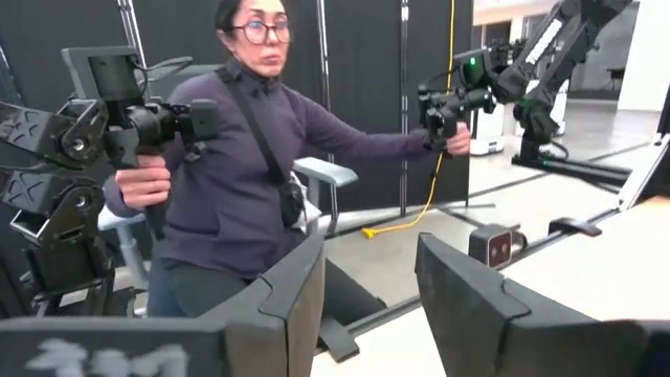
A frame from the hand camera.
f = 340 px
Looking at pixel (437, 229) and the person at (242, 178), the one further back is pixel (437, 229).
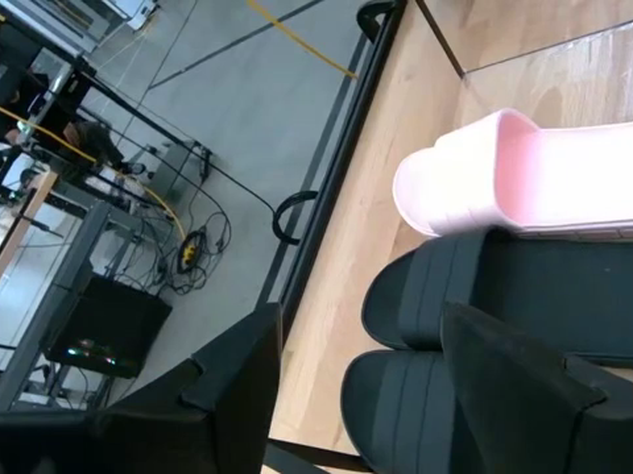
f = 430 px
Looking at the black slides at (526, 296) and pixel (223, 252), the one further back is pixel (223, 252).
